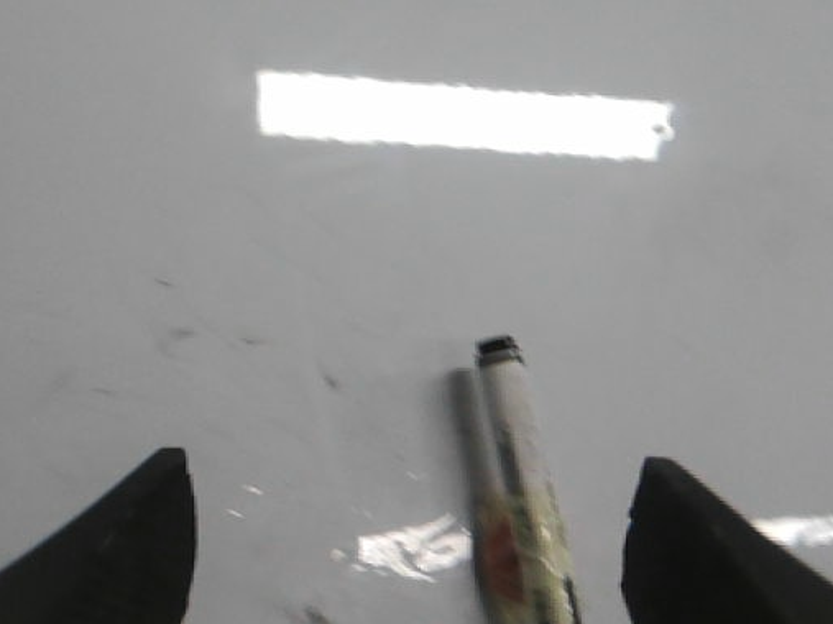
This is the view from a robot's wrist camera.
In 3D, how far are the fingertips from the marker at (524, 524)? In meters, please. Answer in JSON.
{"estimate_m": 0.153}

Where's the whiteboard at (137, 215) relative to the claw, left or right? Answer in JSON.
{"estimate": "left"}

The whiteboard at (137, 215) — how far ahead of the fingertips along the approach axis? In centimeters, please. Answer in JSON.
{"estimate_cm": 15.3}

